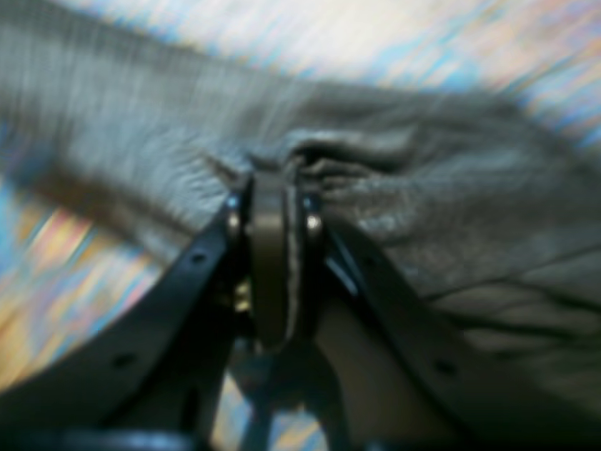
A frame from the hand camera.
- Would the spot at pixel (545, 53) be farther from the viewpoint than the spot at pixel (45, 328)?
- Yes.
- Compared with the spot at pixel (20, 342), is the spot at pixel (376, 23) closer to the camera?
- No.
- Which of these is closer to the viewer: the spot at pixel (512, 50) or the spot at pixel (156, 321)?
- The spot at pixel (156, 321).
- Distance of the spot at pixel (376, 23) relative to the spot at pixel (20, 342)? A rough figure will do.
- 34 centimetres.
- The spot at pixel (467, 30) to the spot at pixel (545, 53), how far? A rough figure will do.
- 6 centimetres.
